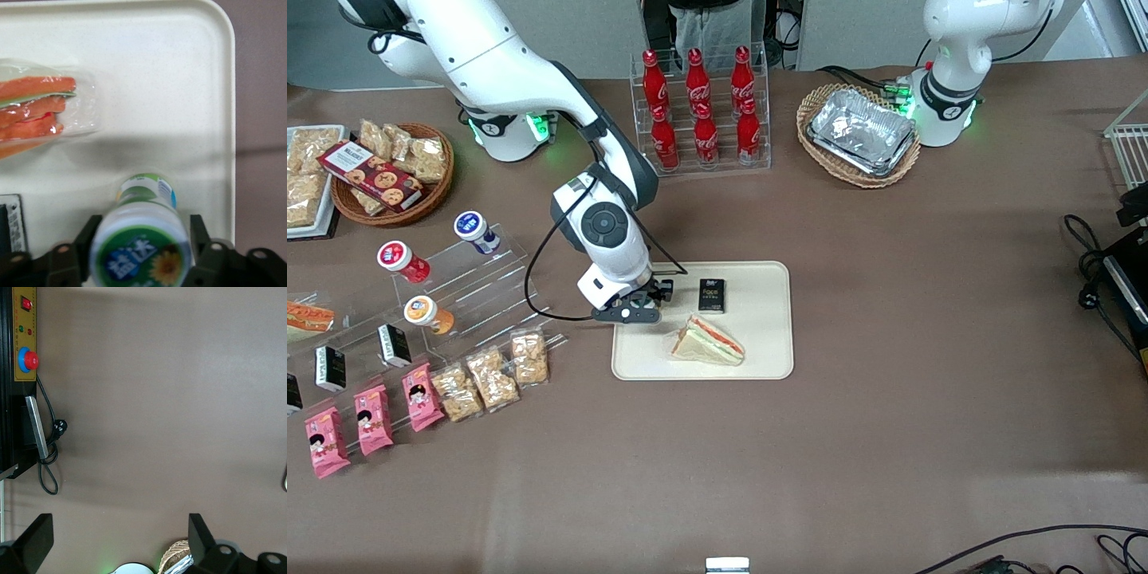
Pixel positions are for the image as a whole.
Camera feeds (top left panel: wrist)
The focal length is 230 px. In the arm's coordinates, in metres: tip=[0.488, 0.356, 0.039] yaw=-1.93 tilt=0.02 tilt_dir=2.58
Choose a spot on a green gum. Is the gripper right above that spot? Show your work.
Green gum: at (142, 239)
Where the gripper would land: (147, 223)
Offset right in the image ≈ -0.001 m
Offset up in the image ≈ 0.010 m (measured parallel to the ground, though from here the point appears below the landing spot)
Image right, in the arm's axes = (cos(yaw), sin(yaw)) = (cos(-1.93), sin(-1.93)) = (-0.352, -0.936)
Image up, in the arm's axes = (-sin(yaw), cos(yaw)) = (0.936, -0.352)
Move = offset right × image right + offset up × image up = -0.001 × (-0.352, -0.936) + 0.010 × (0.936, -0.352) = (0.010, -0.003) m
Goal = tip + move = (0.488, 0.356) + (0.010, -0.003) = (0.498, 0.353) m
Length of the move = √(0.010² + (-0.003)²) = 0.010 m
Lined up (within 0.02 m)? 0.010 < 0.02, so yes
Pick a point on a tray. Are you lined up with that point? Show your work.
Tray: at (166, 78)
Where the gripper would land: (147, 223)
Offset right in the image ≈ 0.015 m
Offset up in the image ≈ 0.101 m
Image right, in the arm's axes = (cos(yaw), sin(yaw)) = (cos(-1.93), sin(-1.93)) = (-0.352, -0.936)
Image up, in the arm's axes = (-sin(yaw), cos(yaw)) = (0.936, -0.352)
Move = offset right × image right + offset up × image up = 0.015 × (-0.352, -0.936) + 0.101 × (0.936, -0.352) = (0.089, -0.050) m
Goal = tip + move = (0.488, 0.356) + (0.089, -0.050) = (0.577, 0.306) m
Length of the move = √(0.089² + (-0.050)²) = 0.102 m
Lined up (within 0.02 m)? 0.102 ≥ 0.02, so no
